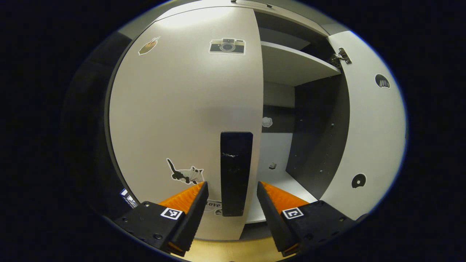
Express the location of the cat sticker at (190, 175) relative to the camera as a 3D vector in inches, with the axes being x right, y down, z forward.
(-2.4, 2.7, 5.8)
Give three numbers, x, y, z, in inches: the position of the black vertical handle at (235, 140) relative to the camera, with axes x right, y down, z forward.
(0.1, 0.3, 4.2)
